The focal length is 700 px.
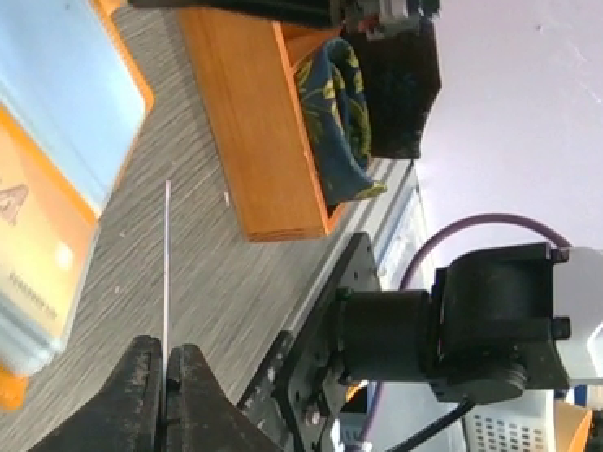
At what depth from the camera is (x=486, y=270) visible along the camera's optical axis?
0.450m

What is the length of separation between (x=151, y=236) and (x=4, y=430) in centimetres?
11.8

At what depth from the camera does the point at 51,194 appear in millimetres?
229

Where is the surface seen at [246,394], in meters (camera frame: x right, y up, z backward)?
(-0.031, -0.094, -0.388)

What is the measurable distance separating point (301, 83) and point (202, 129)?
0.179 feet

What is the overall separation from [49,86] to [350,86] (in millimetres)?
221

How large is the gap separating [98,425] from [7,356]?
136 millimetres

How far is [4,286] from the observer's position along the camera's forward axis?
20.1 centimetres

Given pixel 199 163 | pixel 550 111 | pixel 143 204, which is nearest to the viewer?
pixel 143 204

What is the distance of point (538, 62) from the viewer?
0.689m

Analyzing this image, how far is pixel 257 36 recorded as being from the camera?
0.342 meters

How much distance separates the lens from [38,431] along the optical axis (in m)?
0.234

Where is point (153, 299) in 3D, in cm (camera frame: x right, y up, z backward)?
(-6.7, -3.3, -30.9)

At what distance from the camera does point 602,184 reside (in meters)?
0.729

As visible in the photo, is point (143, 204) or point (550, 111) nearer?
point (143, 204)

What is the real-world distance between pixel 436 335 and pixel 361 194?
0.122m

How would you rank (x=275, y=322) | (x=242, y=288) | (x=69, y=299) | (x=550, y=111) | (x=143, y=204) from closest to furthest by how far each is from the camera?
(x=69, y=299), (x=143, y=204), (x=242, y=288), (x=275, y=322), (x=550, y=111)

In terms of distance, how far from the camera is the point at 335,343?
1.565 ft

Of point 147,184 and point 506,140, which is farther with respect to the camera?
point 506,140

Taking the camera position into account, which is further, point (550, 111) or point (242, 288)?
point (550, 111)

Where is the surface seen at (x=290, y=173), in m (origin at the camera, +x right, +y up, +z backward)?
(-0.007, 0.027, -0.370)

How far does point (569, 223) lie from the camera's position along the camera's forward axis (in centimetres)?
75.8
